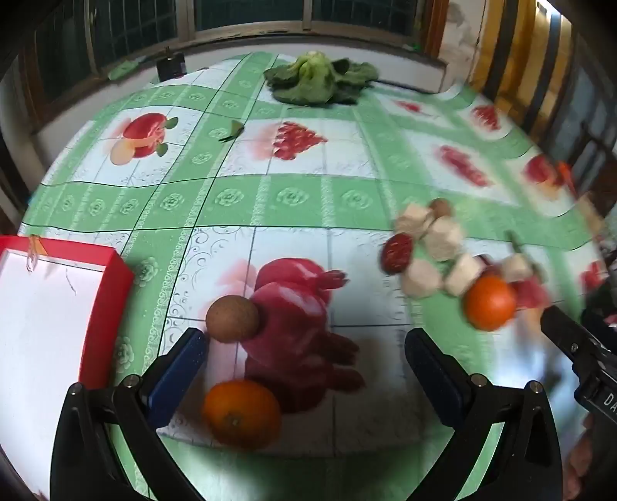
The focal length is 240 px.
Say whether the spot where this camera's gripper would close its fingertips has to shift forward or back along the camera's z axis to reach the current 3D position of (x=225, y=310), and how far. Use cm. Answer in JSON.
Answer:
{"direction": "back", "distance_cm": 2.9}

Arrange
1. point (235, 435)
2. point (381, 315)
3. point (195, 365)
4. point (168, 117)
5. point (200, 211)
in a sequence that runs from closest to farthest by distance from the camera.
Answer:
point (235, 435) < point (195, 365) < point (381, 315) < point (200, 211) < point (168, 117)

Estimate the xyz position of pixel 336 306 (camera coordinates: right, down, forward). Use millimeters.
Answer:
(17, 25, 128)

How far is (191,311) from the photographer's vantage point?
118mm

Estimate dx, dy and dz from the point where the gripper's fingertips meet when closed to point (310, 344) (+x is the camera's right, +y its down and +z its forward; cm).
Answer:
(0.3, 0.8, -1.6)

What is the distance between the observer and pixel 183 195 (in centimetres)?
16.8

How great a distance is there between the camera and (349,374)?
0.107 meters

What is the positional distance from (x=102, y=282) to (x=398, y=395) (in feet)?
0.541

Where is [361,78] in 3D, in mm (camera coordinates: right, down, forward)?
(104, -341, 341)

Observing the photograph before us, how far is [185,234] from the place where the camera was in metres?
0.147

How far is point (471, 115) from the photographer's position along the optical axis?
350 mm

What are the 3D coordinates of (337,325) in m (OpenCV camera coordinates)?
(0.017, 0.034, 0.122)

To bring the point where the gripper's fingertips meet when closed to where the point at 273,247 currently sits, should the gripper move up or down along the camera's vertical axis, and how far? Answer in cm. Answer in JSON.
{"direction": "up", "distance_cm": 4.3}

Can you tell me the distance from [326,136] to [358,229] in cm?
13.6

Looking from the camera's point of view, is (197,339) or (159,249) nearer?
(197,339)

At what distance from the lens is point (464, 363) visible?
0.363ft

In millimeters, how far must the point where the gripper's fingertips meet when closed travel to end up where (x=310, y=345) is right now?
18

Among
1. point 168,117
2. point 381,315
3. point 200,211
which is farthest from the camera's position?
point 168,117

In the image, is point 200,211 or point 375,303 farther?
point 200,211

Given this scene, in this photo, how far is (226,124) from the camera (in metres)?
0.239

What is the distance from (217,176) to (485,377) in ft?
0.716

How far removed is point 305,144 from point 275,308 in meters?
0.172

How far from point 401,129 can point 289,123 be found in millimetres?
158

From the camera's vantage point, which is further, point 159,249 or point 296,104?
point 296,104

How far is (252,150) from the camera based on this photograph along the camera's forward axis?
0.208 m

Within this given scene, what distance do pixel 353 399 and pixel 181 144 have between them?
0.274 meters

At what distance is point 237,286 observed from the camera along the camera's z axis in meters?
0.129
